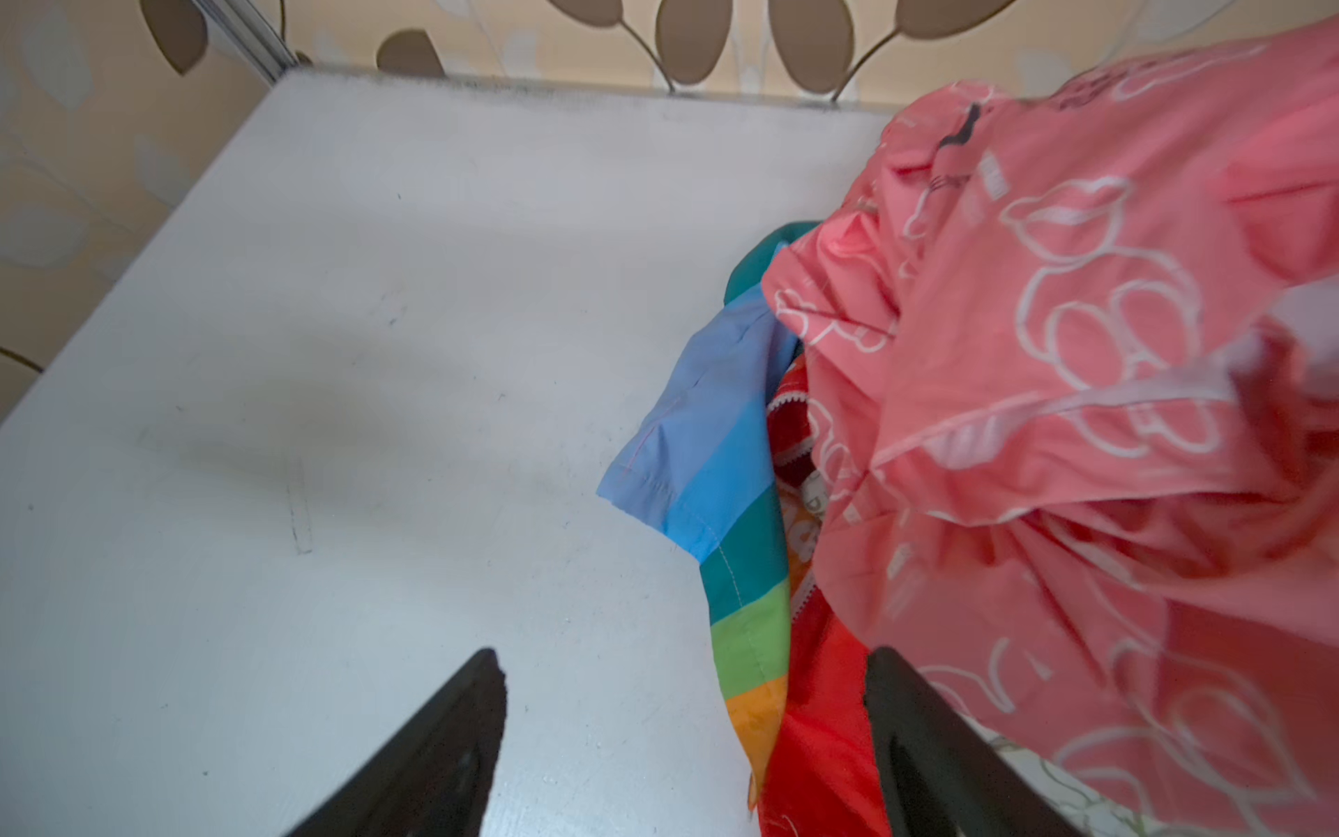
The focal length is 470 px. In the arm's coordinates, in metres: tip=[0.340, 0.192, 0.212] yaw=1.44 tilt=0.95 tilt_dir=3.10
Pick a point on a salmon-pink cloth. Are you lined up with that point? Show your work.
Salmon-pink cloth: pixel (1057, 300)
Spot straight below the gripper: (712, 669)
Offset right in the image ≈ 0.108 m
Offset up in the image ≈ 0.087 m
Image right, in the arm's axes = (cos(yaw), sin(yaw)) = (cos(1.44), sin(1.44)) = (0.130, 0.991)
Image up, in the arm's axes = (-sin(yaw), cos(yaw)) = (-0.991, 0.130)
Move = offset right × image right + offset up × image up = 0.108 × (0.130, 0.991) + 0.087 × (-0.991, 0.130) = (-0.072, 0.118) m
New position = tip + move = (0.340, 0.192) + (-0.072, 0.118) = (0.268, 0.310) m
Distance to move = √((-0.072)² + 0.118²) = 0.138 m
Lined up (within 0.02 m)? 0.138 ≥ 0.02, so no
